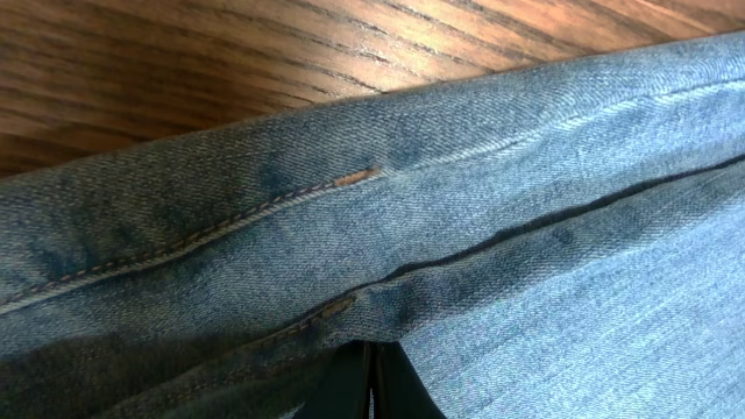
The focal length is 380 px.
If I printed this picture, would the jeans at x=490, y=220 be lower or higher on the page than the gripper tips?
Higher
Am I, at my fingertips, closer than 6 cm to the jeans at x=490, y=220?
Yes
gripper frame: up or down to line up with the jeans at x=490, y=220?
Up
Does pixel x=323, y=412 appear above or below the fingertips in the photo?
Below
